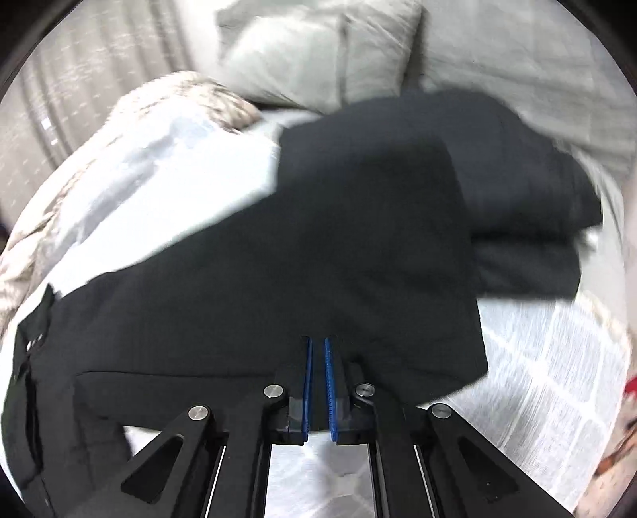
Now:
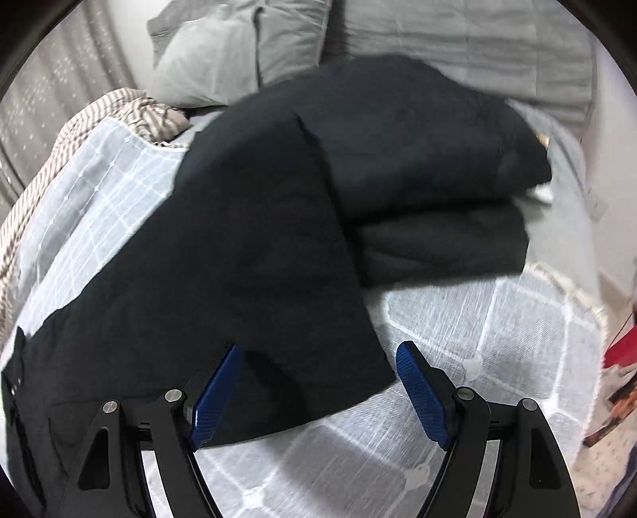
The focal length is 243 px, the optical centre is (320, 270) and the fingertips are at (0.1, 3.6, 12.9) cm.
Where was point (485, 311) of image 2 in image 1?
[547, 327]
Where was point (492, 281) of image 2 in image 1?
[553, 304]
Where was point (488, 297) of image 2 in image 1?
[550, 316]
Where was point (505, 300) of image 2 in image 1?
[561, 320]
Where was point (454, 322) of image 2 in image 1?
[526, 333]
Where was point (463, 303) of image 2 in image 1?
[532, 319]
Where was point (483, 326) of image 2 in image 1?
[546, 339]
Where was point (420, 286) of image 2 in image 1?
[503, 298]
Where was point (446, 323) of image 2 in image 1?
[521, 332]
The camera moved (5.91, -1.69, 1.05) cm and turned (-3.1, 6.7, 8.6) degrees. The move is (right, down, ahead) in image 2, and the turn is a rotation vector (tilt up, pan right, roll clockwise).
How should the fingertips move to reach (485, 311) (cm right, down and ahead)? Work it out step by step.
Match in image 1: (547, 327)
Lens distortion: large, but it mostly cancels out here
With the camera's turn undone = (547, 327) rotated by (3.1, -6.7, -8.6) degrees = (502, 280)
Disparity in y = 280 - 311 = -31 px
Pixels from centre = 280 - 270 = 10 px
Depth = (focal length * move down - pixels from centre * move ahead) / disparity = (243 * (-1.69) - 10 * 1.05) / (-31) = (-410.67 - 10.5) / (-31) = -421.17 / (-31) = 13.6 cm
Right of the camera: about 11.3 cm
Down from the camera: about 2.8 cm
From the fingertips = (right, down, depth) - fingertips = (11.3, 2.8, 13.6) - (0.1, 3.6, 12.9) = (11.2, -0.8, 0.7) cm
Would the fingertips close on that exact spot? no
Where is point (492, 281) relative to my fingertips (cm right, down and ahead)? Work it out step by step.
Match in image 1: (553, 304)
Lens distortion: too large to triangulate
Estimated depth: about 14.8 cm
Right of the camera: about 12.9 cm
Down from the camera: about 0.8 cm
From the fingertips = (right, down, depth) - fingertips = (12.9, 0.8, 14.8) - (0.1, 3.6, 12.9) = (12.8, -2.8, 1.9) cm
Would the fingertips close on that exact spot? no
